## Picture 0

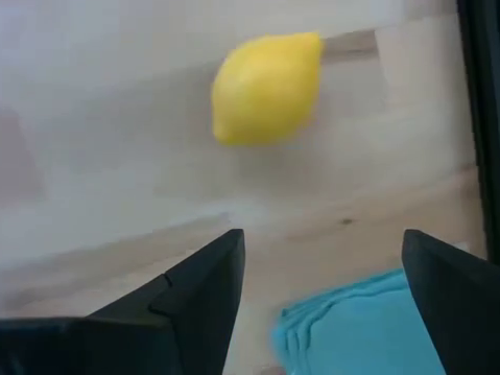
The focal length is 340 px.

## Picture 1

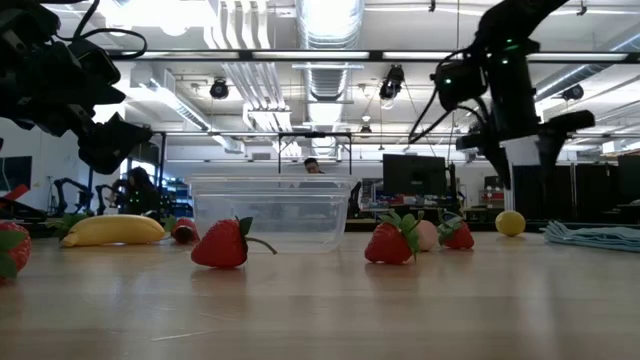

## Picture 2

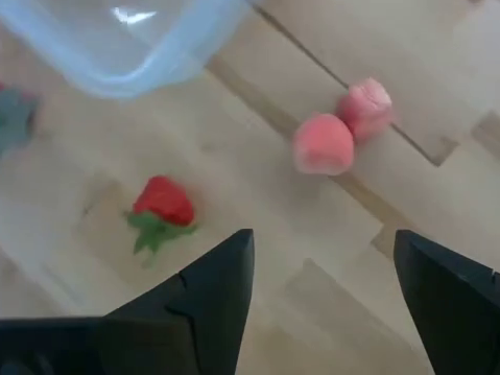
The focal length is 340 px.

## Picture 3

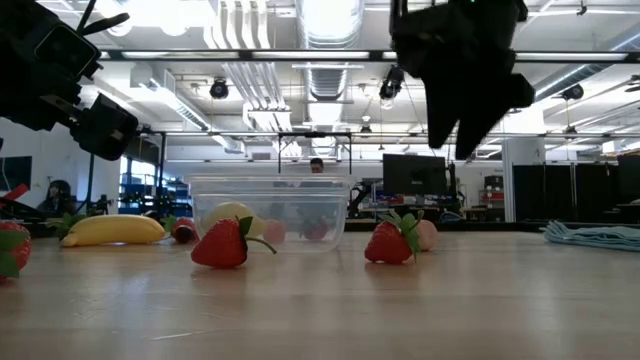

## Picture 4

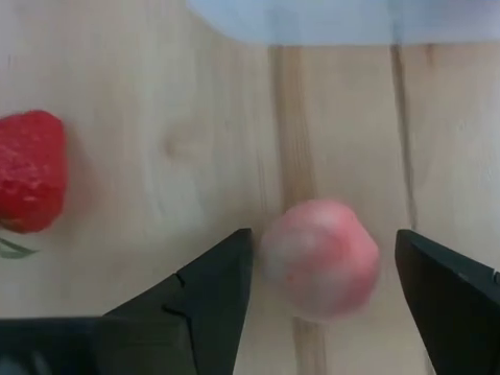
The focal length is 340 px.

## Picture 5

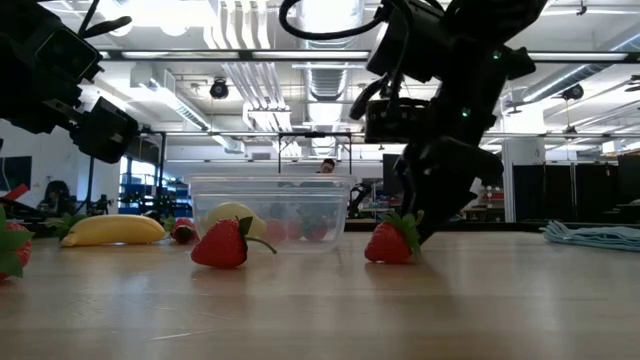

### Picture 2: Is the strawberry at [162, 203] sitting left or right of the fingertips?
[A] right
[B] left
B

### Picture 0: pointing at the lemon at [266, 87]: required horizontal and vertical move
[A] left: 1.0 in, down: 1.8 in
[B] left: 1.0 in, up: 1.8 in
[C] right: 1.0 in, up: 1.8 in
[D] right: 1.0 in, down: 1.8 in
B

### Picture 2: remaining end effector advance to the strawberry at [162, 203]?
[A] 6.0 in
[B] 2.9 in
B

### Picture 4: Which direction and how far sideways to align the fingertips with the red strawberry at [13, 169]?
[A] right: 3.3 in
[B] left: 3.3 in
B

